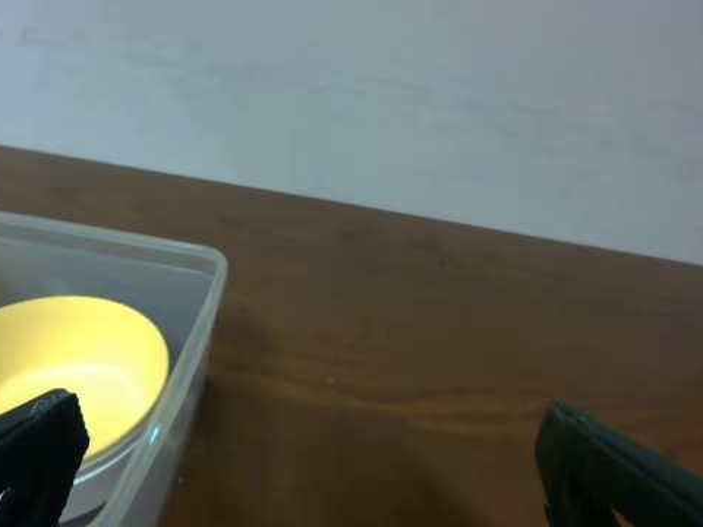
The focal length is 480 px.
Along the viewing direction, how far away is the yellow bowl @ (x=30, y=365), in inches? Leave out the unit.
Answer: 10.9
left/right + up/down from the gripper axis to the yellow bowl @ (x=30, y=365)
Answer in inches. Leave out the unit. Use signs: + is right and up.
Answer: [-6.4, -3.9]
